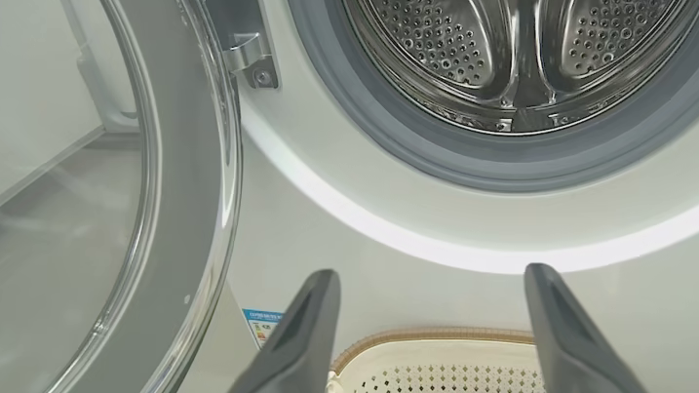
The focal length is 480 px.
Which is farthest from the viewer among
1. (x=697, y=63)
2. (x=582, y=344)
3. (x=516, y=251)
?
(x=516, y=251)

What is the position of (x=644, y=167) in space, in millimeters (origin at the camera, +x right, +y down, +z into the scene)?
(235, -24, 355)

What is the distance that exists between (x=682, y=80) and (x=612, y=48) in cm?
30.0

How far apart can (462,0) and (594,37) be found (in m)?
0.176

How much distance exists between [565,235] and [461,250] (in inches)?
3.76

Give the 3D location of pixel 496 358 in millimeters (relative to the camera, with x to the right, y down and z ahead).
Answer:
(150, 168, 470)

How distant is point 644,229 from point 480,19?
1.205ft

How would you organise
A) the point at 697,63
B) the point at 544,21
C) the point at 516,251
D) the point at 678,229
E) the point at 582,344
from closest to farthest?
the point at 582,344, the point at 697,63, the point at 678,229, the point at 516,251, the point at 544,21

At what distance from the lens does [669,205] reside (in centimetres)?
36.2

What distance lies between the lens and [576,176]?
1.221 ft

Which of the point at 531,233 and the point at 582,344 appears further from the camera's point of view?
the point at 531,233

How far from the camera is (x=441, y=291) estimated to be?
456 mm

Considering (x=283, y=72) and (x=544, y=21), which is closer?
(x=283, y=72)

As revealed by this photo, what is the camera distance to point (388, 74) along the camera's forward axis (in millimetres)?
406

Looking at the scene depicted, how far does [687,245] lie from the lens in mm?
358

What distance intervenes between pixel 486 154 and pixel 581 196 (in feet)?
0.290

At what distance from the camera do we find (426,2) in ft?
2.047

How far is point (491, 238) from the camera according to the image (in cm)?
42.7

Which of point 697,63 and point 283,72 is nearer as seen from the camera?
point 697,63

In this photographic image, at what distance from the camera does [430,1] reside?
622 mm

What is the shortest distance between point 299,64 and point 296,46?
0.014 metres

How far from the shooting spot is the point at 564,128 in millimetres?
384

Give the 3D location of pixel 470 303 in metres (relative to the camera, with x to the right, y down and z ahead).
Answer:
(0.118, 0.106, 0.454)
